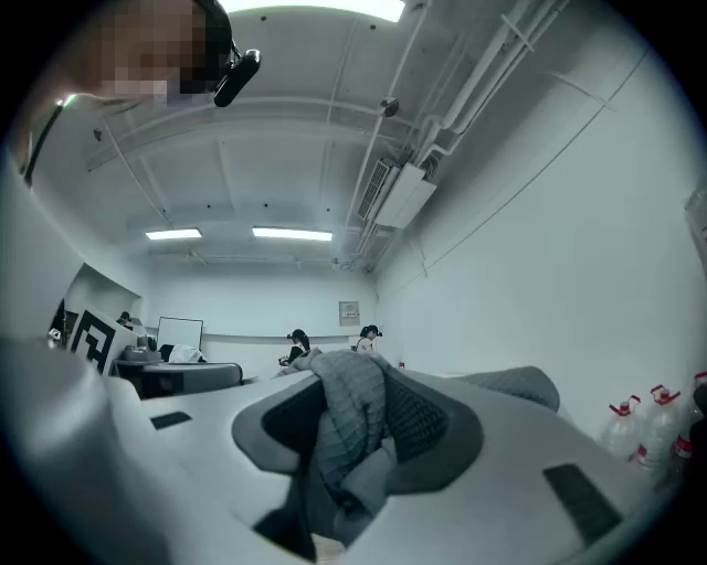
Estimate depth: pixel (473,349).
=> Roughly 1.49 metres.
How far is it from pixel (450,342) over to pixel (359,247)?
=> Roughly 2.38 metres.
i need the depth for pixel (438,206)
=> Roughly 2.07 metres.
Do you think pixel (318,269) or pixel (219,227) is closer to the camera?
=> Pixel (219,227).
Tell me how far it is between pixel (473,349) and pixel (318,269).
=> Roughly 3.38 metres.
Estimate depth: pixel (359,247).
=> Roughly 3.35 metres.
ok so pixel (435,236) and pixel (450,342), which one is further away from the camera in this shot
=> Pixel (435,236).
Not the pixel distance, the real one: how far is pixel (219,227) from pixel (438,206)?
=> Roughly 3.85 metres.
